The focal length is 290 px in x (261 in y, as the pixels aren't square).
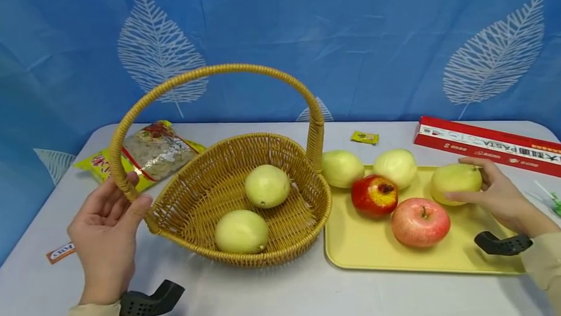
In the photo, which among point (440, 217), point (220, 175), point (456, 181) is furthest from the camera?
point (220, 175)

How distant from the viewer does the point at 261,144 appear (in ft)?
1.756

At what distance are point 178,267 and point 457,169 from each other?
465 mm

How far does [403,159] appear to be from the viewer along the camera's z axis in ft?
1.573

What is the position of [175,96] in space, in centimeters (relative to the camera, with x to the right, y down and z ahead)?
(-21.7, -14.0, 62.3)

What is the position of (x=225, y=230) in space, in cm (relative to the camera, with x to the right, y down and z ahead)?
(-7.4, 11.0, 39.5)

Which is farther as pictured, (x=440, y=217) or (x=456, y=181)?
(x=456, y=181)

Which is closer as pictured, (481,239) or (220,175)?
(481,239)

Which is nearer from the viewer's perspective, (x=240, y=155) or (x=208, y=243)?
(x=208, y=243)

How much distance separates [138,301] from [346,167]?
1.131ft

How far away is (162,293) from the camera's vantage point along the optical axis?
1.059ft

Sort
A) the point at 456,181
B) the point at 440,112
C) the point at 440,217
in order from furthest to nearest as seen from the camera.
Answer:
the point at 440,112 → the point at 456,181 → the point at 440,217

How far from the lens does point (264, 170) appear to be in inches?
18.47

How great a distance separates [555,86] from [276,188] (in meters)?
0.614

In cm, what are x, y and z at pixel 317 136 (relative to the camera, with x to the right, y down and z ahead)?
(5.1, -3.2, 39.6)

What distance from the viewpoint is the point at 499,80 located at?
0.580m

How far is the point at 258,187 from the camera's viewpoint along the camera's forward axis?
1.493 feet

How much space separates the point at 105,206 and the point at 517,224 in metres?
0.522

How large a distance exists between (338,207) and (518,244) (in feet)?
0.832

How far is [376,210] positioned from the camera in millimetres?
445

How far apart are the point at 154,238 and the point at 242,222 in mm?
177

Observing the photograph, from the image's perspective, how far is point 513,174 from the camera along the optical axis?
1.731 feet

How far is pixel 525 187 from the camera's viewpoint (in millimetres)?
506
